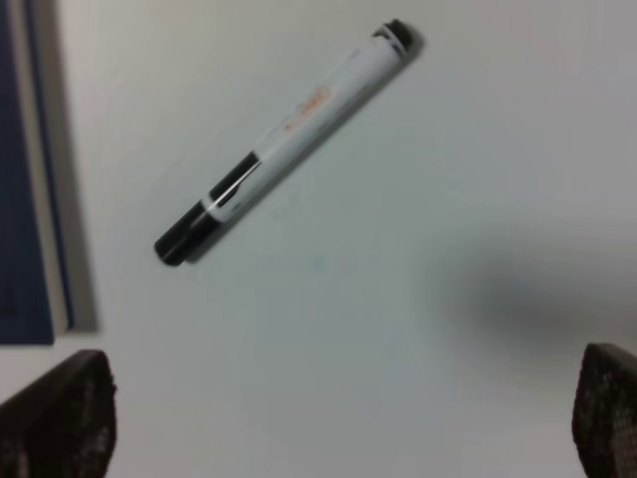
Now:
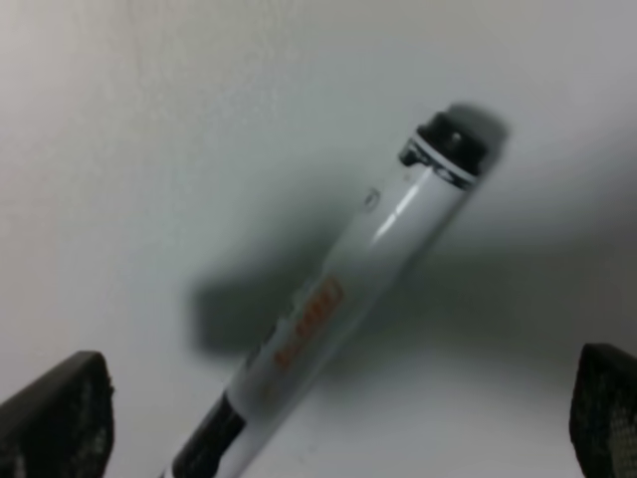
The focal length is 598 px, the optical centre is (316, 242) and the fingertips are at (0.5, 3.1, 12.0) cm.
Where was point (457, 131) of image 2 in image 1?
[400, 26]
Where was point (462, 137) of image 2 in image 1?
[402, 29]
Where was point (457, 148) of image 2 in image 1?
[400, 32]
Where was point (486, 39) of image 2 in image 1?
out of view
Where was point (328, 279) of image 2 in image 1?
[322, 87]
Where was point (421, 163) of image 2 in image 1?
[382, 35]
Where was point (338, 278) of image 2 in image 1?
[329, 86]
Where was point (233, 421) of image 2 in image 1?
[252, 160]
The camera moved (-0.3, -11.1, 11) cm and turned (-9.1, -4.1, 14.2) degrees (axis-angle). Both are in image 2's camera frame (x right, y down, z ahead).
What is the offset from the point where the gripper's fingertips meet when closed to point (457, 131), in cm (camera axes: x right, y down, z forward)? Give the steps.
In image 1: (400, 26)
Lens distortion: small
Corrected for the turn = (400, 26) rotated by (9.1, 4.1, -14.2) degrees = (379, -112)
Parallax in y = -112 - 131 = -243 px
Pixels from centre = -112 - 242 = -354 px
Depth = (focal length * move down - pixels from centre * move ahead) / parallax = (598 * (-11.1) - (-354) * 11) / (-243) = (-6637.8 - (-3894)) / (-243) = -2743.8 / (-243) = 11.3 cm
Right of the camera = (x - centre x) * depth / focal length = (457 - 316) * 11.3 / 598 = 2.7 cm
Down from the camera = (y - centre y) * depth / focal length = (131 - 242) * 11.3 / 598 = -2.1 cm
Offset = (right, down, depth) - fingertips = (2.7, -2.1, 11.3) - (0.5, 3.1, 12.0) = (2.2, -5.2, -0.7) cm
Would closing now pinch that exact spot? no
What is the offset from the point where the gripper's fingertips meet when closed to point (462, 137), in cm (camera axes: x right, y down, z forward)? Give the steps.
In image 1: (402, 29)
Lens distortion: small
Corrected for the turn = (402, 29) rotated by (9.1, 4.1, -14.2) degrees = (382, -109)
Parallax in y = -109 - 137 = -246 px
Pixels from centre = -109 - 242 = -351 px
Depth = (focal length * move down - pixels from centre * move ahead) / parallax = (598 * (-11.1) - (-351) * 11) / (-246) = (-6637.8 - (-3861)) / (-246) = -2776.8 / (-246) = 11.3 cm
Right of the camera = (x - centre x) * depth / focal length = (462 - 316) * 11.3 / 598 = 2.8 cm
Down from the camera = (y - centre y) * depth / focal length = (137 - 242) * 11.3 / 598 = -2.0 cm
Offset = (right, down, depth) - fingertips = (2.8, -2.0, 11.3) - (0.5, 3.1, 12.0) = (2.3, -5.1, -0.7) cm
Would closing now pinch that exact spot? no
